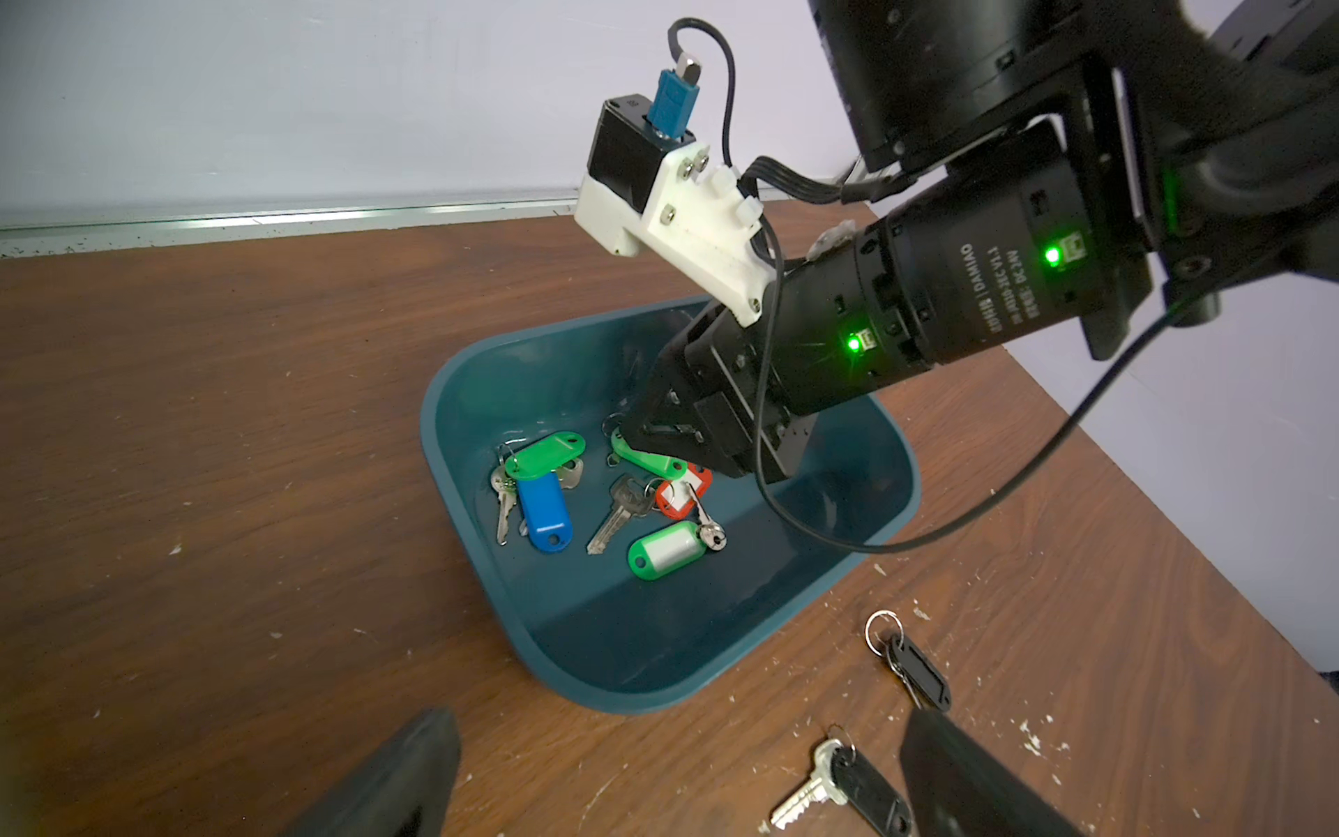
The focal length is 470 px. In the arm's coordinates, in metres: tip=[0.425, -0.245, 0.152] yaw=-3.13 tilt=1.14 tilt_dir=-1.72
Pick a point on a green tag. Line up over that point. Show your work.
Green tag: pixel (555, 448)
Spot straight below the gripper: (563, 775)
Error right in the picture ≈ -0.026 m
Error up in the picture ≈ 0.142 m
Picture right, in the arm's axes = (cos(yaw), sin(yaw)) = (cos(-3.13), sin(-3.13)) = (-1.000, -0.012)
Picture up, in the arm's axes = (-sin(yaw), cos(yaw)) = (0.012, -1.000)
Move = error right · picture right + error up · picture up = -0.026 · (-1.000, -0.012) + 0.142 · (0.012, -1.000) = (0.028, -0.142) m
New position = tip + move = (0.425, -0.245) + (0.028, -0.142) = (0.453, -0.387) m
Length of the move = √(0.028² + (-0.142)²) = 0.145 m
Lined up before moving (within 0.02 m)? 0.145 ≥ 0.02, so no
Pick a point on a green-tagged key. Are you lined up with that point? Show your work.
Green-tagged key: pixel (671, 547)
Spot straight below the gripper: (563, 775)
Error right in the picture ≈ 0.045 m
Error up in the picture ≈ 0.099 m
Picture right, in the arm's axes = (cos(yaw), sin(yaw)) = (cos(-3.13), sin(-3.13)) = (-1.000, -0.012)
Picture up, in the arm's axes = (-sin(yaw), cos(yaw)) = (0.012, -1.000)
Move = error right · picture right + error up · picture up = 0.045 · (-1.000, -0.012) + 0.099 · (0.012, -1.000) = (-0.044, -0.100) m
New position = tip + move = (0.425, -0.245) + (-0.044, -0.100) = (0.381, -0.345) m
Length of the move = √((-0.044)² + (-0.100)²) = 0.109 m
Lined up (within 0.02 m)? 0.109 ≥ 0.02, so no
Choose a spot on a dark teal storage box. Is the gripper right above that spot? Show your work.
Dark teal storage box: pixel (621, 640)
Spot straight below the gripper: (563, 775)
Error right in the picture ≈ 0.022 m
Error up in the picture ≈ 0.054 m
Picture right, in the arm's axes = (cos(yaw), sin(yaw)) = (cos(-3.13), sin(-3.13)) = (-1.000, -0.012)
Picture up, in the arm's axes = (-sin(yaw), cos(yaw)) = (0.012, -1.000)
Move = error right · picture right + error up · picture up = 0.022 · (-1.000, -0.012) + 0.054 · (0.012, -1.000) = (-0.021, -0.054) m
New position = tip + move = (0.425, -0.245) + (-0.021, -0.054) = (0.404, -0.299) m
Length of the move = √((-0.021)² + (-0.054)²) = 0.058 m
Lined up (within 0.02 m)? 0.058 ≥ 0.02, so no
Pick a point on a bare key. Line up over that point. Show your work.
Bare key: pixel (634, 501)
Spot straight below the gripper: (563, 775)
Error right in the picture ≈ 0.023 m
Error up in the picture ≈ 0.127 m
Picture right, in the arm's axes = (cos(yaw), sin(yaw)) = (cos(-3.13), sin(-3.13)) = (-1.000, -0.012)
Picture up, in the arm's axes = (-sin(yaw), cos(yaw)) = (0.012, -1.000)
Move = error right · picture right + error up · picture up = 0.023 · (-1.000, -0.012) + 0.127 · (0.012, -1.000) = (-0.021, -0.127) m
New position = tip + move = (0.425, -0.245) + (-0.021, -0.127) = (0.404, -0.372) m
Length of the move = √((-0.021)² + (-0.127)²) = 0.129 m
Lined up before moving (within 0.02 m)? 0.129 ≥ 0.02, so no
